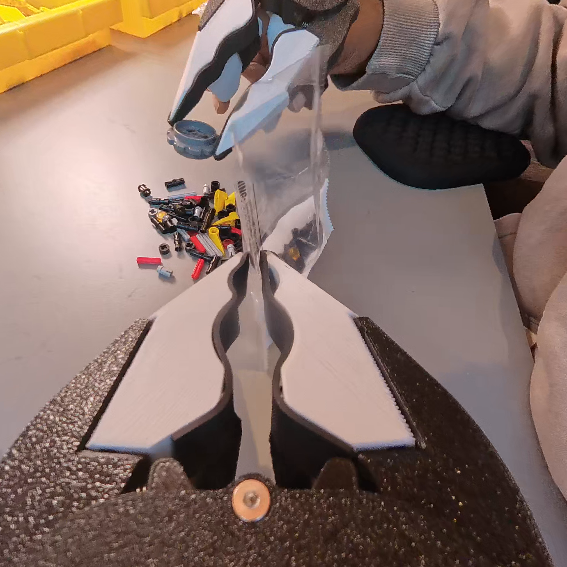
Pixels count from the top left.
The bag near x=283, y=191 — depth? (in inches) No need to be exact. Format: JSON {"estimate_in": 6}
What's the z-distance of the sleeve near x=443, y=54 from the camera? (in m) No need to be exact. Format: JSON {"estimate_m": 0.31}
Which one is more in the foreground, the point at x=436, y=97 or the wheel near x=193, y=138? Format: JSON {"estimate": "wheel near x=193, y=138"}
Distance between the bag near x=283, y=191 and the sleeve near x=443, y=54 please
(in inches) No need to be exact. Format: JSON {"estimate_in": 10}
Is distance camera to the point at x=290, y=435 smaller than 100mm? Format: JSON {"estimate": true}
